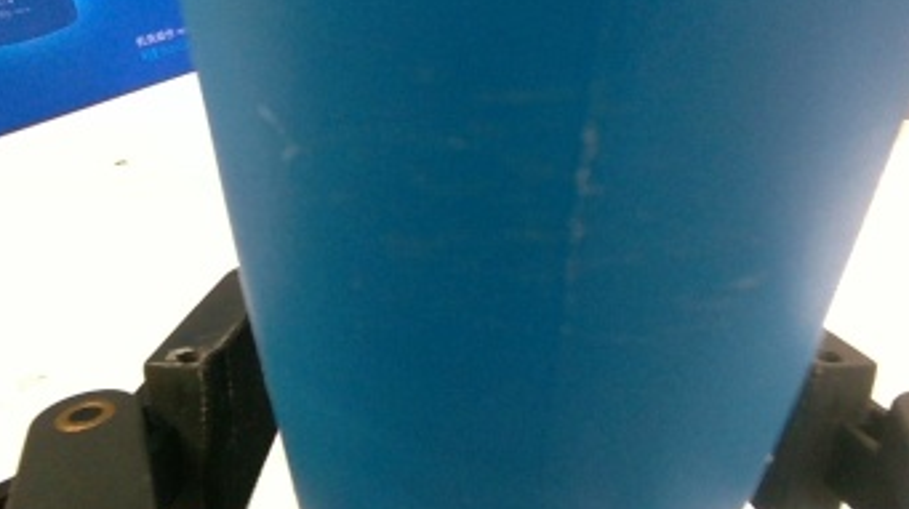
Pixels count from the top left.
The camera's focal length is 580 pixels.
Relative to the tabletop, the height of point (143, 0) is 0.050 meters.
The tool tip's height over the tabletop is 0.062 meters.
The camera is 0.136 meters above the tabletop.
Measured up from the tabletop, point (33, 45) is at 0.042 meters.
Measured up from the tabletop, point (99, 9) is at 0.051 meters.
